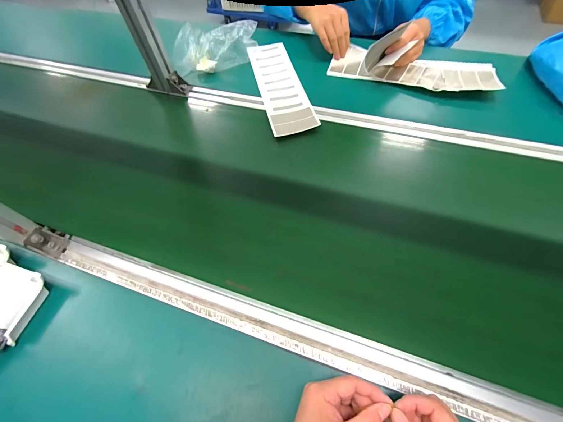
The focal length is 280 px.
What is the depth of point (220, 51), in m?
0.66
